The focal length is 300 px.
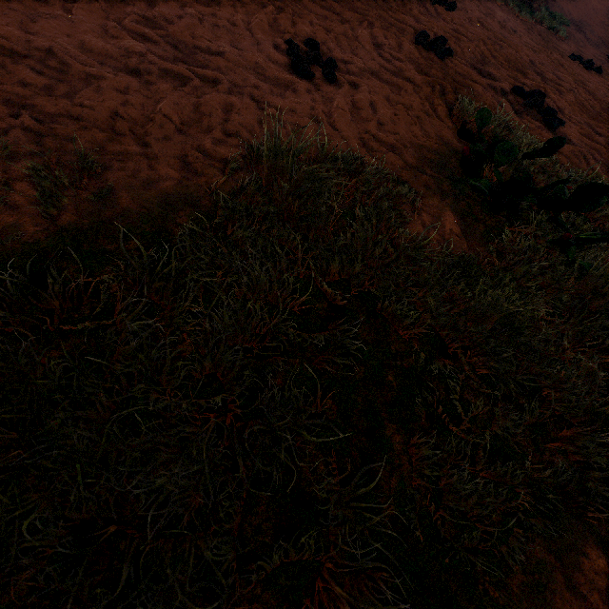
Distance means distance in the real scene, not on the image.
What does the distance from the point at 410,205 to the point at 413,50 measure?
3.14 m

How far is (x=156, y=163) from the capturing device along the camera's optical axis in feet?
5.32

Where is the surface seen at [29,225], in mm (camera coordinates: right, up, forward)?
(-1122, 324, 1240)

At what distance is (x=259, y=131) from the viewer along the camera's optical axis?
203 cm

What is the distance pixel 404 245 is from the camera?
1.69 metres

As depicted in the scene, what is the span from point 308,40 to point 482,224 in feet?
7.98

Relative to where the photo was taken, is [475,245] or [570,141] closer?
[475,245]

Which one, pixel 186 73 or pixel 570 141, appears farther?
pixel 570 141

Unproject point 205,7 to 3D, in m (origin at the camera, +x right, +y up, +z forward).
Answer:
(-0.90, 2.70, 2.77)

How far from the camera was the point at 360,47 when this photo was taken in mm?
3400

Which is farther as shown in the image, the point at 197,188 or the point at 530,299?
the point at 530,299

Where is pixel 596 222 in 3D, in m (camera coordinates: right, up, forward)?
(2.49, 0.70, 2.60)

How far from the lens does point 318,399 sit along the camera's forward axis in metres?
1.15

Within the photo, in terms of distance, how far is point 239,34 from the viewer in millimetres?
2688

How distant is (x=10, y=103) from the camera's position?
155cm

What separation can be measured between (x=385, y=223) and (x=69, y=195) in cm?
163

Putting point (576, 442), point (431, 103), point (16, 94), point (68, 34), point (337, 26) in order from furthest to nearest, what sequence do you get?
point (337, 26), point (431, 103), point (68, 34), point (16, 94), point (576, 442)

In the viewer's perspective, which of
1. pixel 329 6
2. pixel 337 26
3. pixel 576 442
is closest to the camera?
pixel 576 442

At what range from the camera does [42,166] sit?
4.45 ft

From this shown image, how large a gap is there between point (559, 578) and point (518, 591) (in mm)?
185

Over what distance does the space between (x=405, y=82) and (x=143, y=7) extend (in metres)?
2.47

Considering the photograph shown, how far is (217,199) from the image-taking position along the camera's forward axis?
63.0 inches

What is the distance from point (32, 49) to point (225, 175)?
4.48 ft
